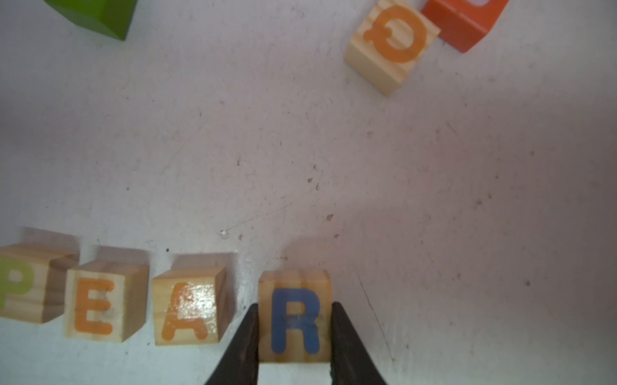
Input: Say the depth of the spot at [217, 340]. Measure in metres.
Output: approx. 0.102m
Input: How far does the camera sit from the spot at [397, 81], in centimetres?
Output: approx. 10.0cm
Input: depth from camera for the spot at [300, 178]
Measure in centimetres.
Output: approx. 11.4cm
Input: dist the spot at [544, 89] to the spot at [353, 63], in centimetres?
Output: approx. 10.0cm
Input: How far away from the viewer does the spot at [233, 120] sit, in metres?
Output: approx. 0.115m
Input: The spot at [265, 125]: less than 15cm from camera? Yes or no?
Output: yes
